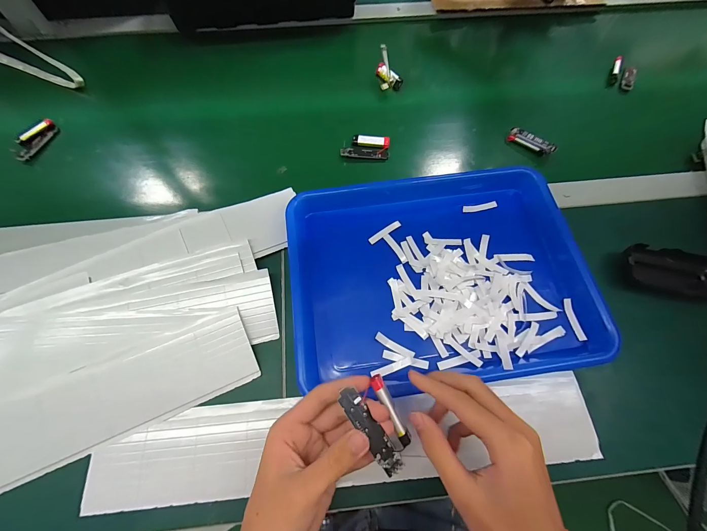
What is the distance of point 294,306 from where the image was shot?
1.055ft

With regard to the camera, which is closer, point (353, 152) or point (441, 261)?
point (441, 261)

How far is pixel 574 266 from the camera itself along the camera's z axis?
34.1 centimetres

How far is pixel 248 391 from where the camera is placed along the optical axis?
313 mm

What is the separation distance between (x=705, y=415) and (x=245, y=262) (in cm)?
58.3

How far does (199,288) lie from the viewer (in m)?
0.336

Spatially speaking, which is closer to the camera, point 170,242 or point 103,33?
point 170,242

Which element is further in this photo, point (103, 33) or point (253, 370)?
point (103, 33)

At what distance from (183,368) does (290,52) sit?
2.113 ft

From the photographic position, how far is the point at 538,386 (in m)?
0.314

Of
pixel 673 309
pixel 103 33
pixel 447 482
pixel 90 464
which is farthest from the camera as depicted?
pixel 103 33

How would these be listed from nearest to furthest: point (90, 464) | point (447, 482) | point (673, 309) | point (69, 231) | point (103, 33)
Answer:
point (447, 482), point (90, 464), point (673, 309), point (69, 231), point (103, 33)

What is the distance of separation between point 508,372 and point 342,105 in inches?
25.69

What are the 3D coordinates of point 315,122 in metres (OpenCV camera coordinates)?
(-0.092, -0.347, 0.730)

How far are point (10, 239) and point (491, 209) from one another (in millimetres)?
703

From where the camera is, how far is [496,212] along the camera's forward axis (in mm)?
393

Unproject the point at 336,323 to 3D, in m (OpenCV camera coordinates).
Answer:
(-0.019, 0.065, 0.338)

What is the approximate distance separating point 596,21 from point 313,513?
3.098ft

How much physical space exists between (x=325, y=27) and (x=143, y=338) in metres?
0.643

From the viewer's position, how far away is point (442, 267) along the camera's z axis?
0.355m

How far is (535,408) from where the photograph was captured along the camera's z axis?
0.305m

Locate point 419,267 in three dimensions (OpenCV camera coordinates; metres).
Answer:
(0.078, 0.003, 0.358)

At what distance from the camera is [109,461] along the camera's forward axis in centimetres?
28.7
